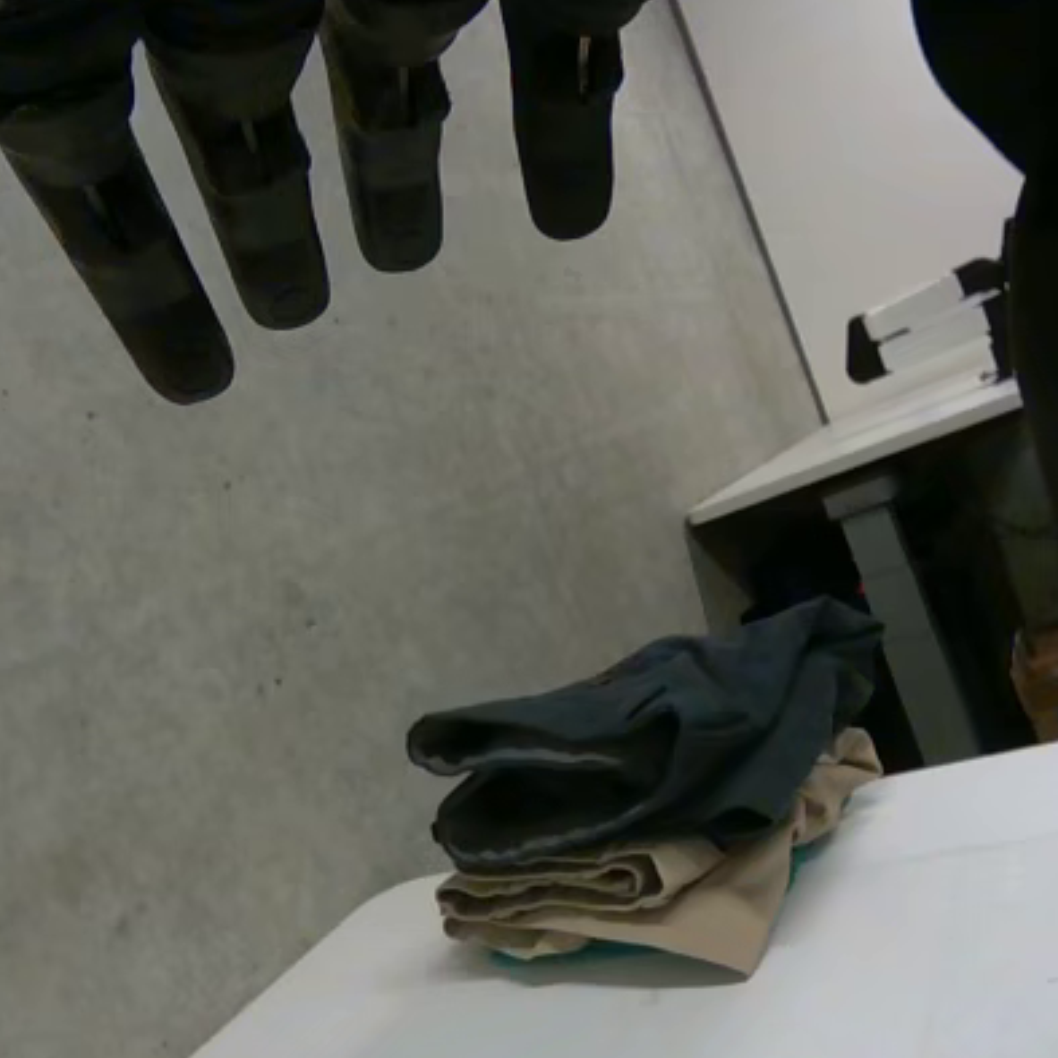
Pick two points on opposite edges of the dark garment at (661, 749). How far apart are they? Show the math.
Real span ≈ 26.3 cm
Edges: (442, 807), (869, 696)
Span in the image = √((869 − 442)² + (807 − 696)²) = 441 px
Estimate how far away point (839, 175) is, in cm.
246.4
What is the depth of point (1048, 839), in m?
0.556
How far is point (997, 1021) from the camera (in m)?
0.433
